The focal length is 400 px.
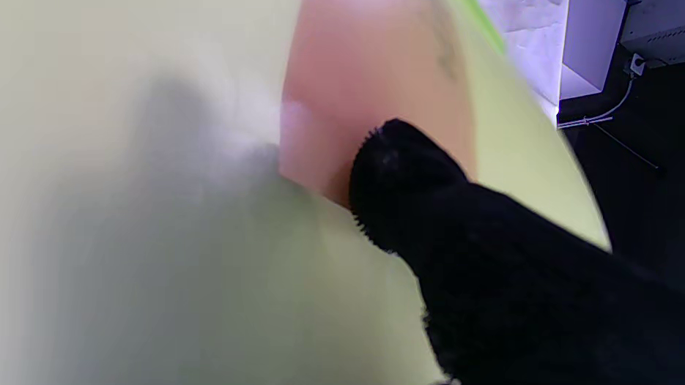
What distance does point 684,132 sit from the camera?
223.8cm

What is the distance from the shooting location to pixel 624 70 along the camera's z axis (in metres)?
2.162

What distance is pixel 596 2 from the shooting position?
6.639ft

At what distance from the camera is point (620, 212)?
2.307m

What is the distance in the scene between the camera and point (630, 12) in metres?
2.081

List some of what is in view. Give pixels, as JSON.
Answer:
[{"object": "receipt", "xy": [374, 61]}]

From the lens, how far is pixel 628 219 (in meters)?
2.331

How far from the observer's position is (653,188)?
2315mm

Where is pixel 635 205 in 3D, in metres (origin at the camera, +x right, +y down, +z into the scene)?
(1.508, 0.071, 2.322)

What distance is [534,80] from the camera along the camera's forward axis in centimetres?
98.0

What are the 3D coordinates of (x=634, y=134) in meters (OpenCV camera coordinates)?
(1.439, -0.288, 2.239)
